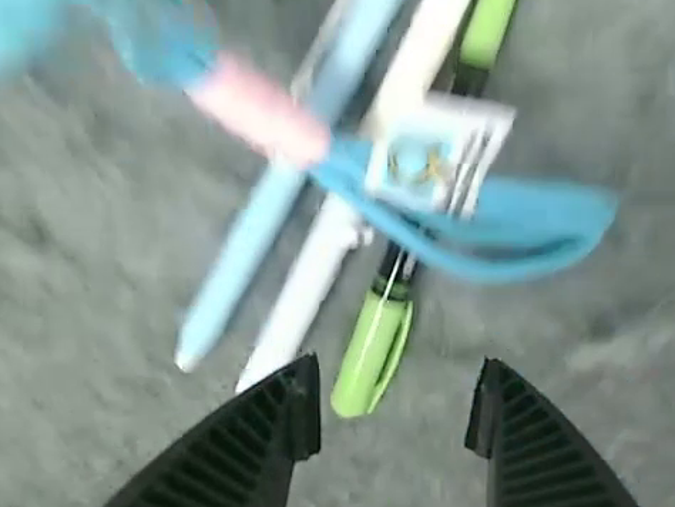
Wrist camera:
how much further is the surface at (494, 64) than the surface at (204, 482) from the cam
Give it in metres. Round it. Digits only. 0.09
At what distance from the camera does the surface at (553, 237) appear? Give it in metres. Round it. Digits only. 0.18
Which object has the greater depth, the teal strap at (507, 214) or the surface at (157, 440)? surface at (157, 440)
